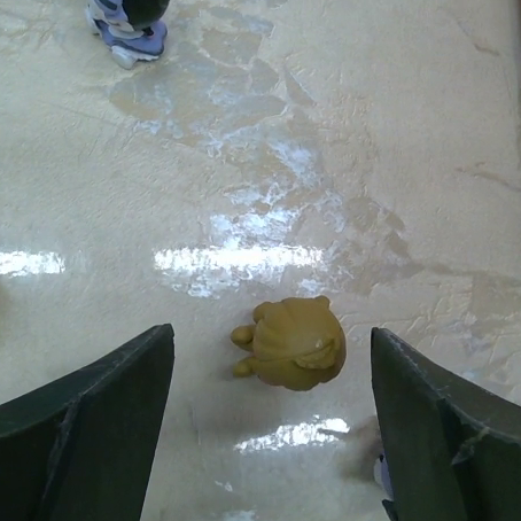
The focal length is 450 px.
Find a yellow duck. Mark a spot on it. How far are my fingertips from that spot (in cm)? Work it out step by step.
Where the fingertips would meet: pixel (270, 342), depth ≈ 14.8 cm
Yellow duck: pixel (296, 344), depth ≈ 15.9 cm
Forward = object depth - fingertip depth = 15.9 - 14.8 = 1.1 cm
Right of the fingertips ≈ 0.9 cm
Down from the fingertips ≈ 0.3 cm
Straight-line distance = √(forward² + right² + down²) = √(1.1² + 0.9² + 0.3²) = 1.5 cm
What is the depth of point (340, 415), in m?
0.213
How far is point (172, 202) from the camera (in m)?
0.204
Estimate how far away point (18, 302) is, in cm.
18.2
